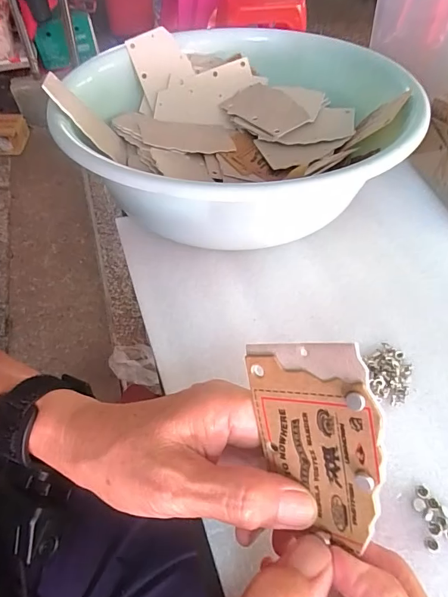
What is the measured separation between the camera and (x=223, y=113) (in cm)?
40.3

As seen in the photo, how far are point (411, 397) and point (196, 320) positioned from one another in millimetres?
155

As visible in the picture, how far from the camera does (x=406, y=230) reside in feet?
1.206

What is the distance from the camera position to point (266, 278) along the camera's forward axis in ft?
1.102

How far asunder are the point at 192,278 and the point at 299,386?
0.573 feet

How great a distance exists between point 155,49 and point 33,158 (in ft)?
5.202

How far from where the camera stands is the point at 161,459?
0.175m

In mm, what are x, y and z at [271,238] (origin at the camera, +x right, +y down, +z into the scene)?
(35, -46, 305)

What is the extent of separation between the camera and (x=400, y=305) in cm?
31.7

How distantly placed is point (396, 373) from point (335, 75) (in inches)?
12.80

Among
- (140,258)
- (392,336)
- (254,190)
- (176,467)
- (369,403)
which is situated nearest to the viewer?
(369,403)

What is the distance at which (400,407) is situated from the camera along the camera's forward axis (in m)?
0.268

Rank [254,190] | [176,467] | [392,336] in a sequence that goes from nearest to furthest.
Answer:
[176,467], [254,190], [392,336]

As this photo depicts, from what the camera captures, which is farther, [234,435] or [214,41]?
[214,41]

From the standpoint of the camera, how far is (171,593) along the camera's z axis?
0.341 meters

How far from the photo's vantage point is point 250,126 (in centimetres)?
38.3

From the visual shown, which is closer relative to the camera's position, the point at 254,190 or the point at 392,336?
the point at 254,190

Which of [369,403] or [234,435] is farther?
[234,435]

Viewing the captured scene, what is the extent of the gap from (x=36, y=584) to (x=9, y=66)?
2014 mm

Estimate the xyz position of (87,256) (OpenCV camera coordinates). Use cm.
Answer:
(-47.0, -14.6, 134.0)

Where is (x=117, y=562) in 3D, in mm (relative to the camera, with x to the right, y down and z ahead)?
(-93, 227, 345)

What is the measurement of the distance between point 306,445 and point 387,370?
0.131 meters

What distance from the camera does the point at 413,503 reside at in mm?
235
